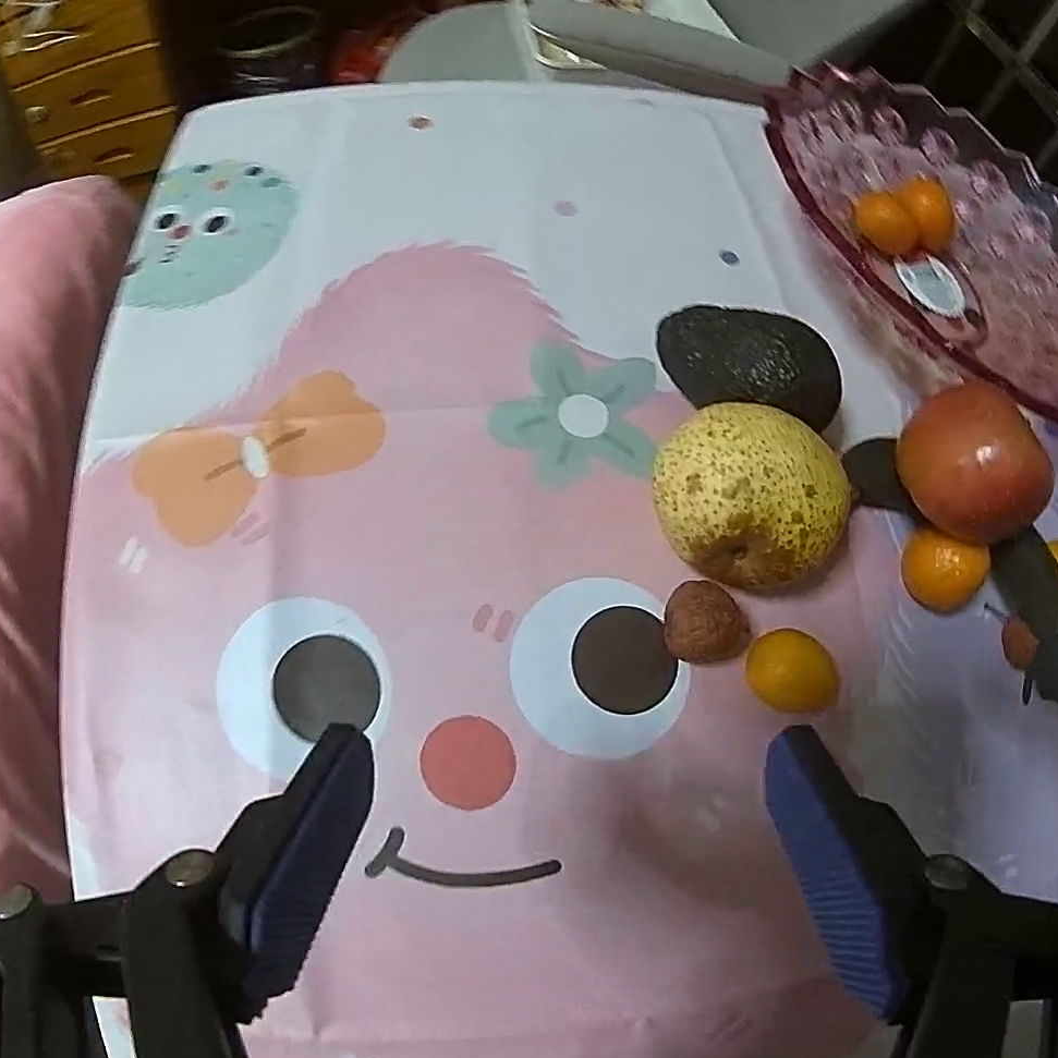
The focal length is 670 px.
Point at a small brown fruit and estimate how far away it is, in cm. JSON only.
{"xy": [702, 619], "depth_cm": 23.3}
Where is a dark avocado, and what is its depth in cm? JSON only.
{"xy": [719, 354], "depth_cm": 25.0}
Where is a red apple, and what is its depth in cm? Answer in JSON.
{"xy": [974, 462], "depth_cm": 21.1}
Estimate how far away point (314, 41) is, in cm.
99.1
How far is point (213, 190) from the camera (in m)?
0.295
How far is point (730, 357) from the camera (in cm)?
24.8
